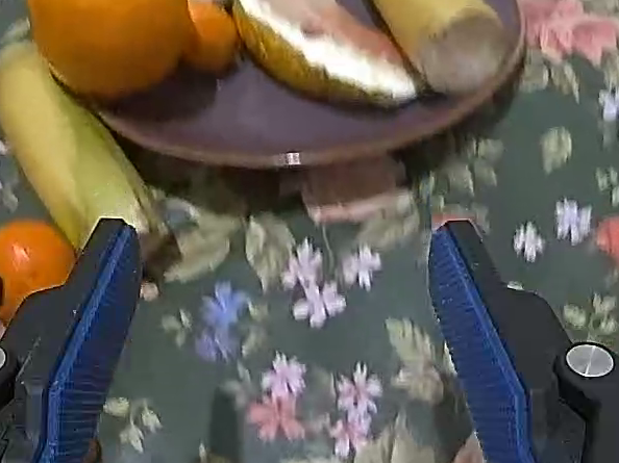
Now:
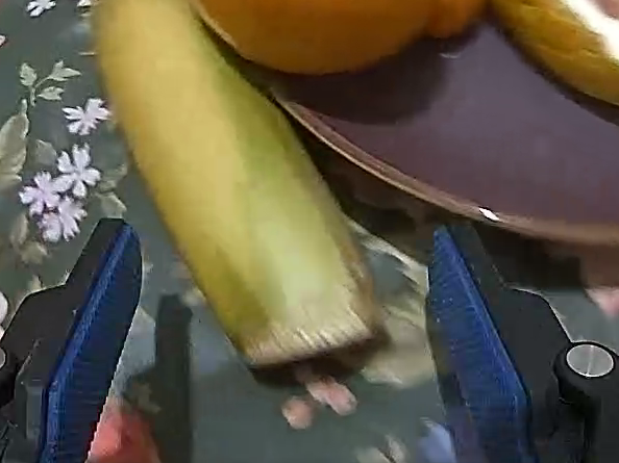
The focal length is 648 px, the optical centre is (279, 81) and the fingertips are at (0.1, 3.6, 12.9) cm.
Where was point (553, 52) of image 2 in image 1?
[280, 68]
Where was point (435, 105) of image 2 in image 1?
[205, 110]
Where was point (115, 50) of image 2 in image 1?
[4, 105]
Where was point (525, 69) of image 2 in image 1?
[267, 81]
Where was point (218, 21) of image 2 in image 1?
[57, 73]
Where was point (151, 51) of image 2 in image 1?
[24, 101]
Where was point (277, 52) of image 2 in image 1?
[90, 86]
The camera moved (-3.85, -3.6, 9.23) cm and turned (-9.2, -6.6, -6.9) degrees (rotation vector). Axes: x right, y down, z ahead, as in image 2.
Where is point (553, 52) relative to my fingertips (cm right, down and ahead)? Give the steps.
Match in image 1: (280, 68)
Lens distortion: too large to triangulate
Depth ≈ 15.5 cm
Right of the camera ≈ 7.0 cm
Down from the camera ≈ -0.7 cm
From the fingertips = (right, down, depth) - fingertips = (7.0, -0.7, 15.5) - (0.1, 3.6, 12.9) = (6.9, -4.3, 2.6) cm
Between the fingers? no
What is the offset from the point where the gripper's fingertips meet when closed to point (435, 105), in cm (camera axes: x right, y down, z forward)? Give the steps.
Match in image 1: (205, 110)
Lens distortion: small
With the camera's turn undone = (205, 110) rotated by (9.2, 6.6, 6.9) degrees = (283, 1)
Parallax in x = 283 - 435 = -152 px
Pixels from centre = 283 - 279 = 4 px
Depth = (focal length · move right - pixels from centre · move ahead) / parallax = (648 · (-3.85) - 4 · 9.23) / (-152) = (-2494.8 - 36.92) / (-152) = -2531.72 / (-152) = 16.7 cm
Right of the camera = (x - centre x) · depth / focal length = (435 - 279) · 16.7 / 648 = 4.0 cm
Down from the camera = (y - centre y) · depth / focal length = (105 - 81) · 16.7 / 648 = 0.6 cm
From the fingertips = (right, down, depth) - fingertips = (4.0, 0.6, 16.7) - (0.1, 3.6, 12.9) = (3.9, -3.0, 3.8) cm
Between the fingers? no
